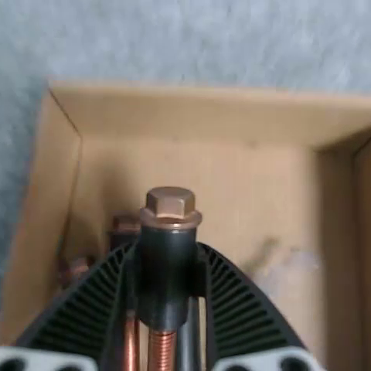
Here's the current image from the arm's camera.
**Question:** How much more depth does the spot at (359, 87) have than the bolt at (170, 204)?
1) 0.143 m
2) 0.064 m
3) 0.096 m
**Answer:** 3

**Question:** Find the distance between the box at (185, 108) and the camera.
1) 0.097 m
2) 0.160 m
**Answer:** 2

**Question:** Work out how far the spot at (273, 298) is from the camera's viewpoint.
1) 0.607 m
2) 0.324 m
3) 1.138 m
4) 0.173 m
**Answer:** 4

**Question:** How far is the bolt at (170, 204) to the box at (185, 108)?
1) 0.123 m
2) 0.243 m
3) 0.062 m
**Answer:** 3

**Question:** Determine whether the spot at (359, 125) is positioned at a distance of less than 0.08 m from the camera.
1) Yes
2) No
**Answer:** 2

